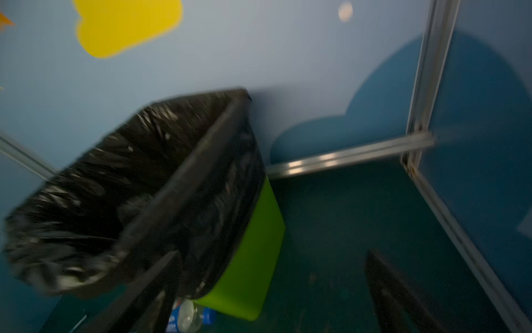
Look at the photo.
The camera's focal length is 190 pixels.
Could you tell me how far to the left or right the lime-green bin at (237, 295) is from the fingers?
4.9 cm left.
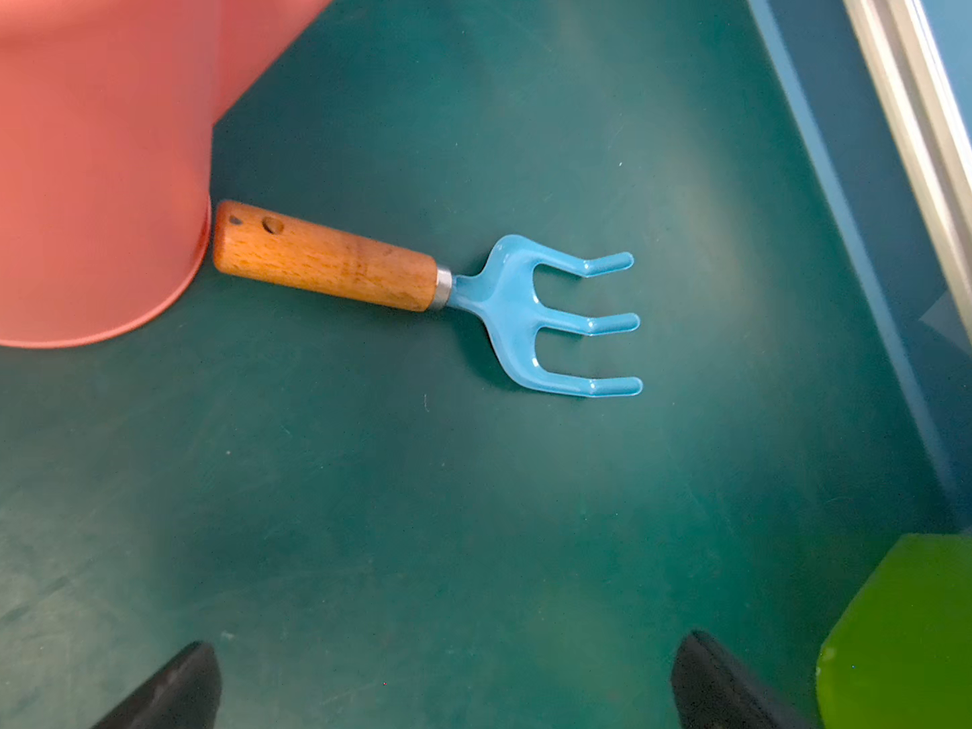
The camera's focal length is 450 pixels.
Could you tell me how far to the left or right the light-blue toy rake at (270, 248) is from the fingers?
5.5 cm left.
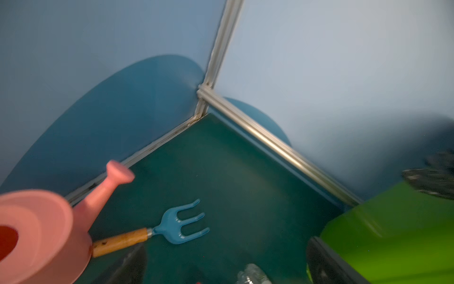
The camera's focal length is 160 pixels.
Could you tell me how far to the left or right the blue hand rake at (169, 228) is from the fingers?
10.6 cm left.
